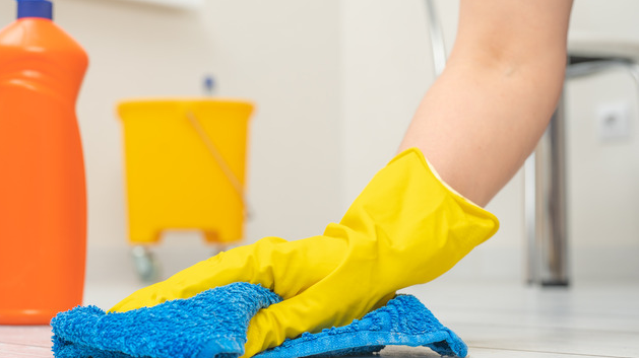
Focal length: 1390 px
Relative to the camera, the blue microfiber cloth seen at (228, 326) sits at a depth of 3.0 feet.
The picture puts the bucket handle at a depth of 8.8 feet.
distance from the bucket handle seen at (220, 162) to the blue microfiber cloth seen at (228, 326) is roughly 5.9 feet
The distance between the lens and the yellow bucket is 8.7 feet.
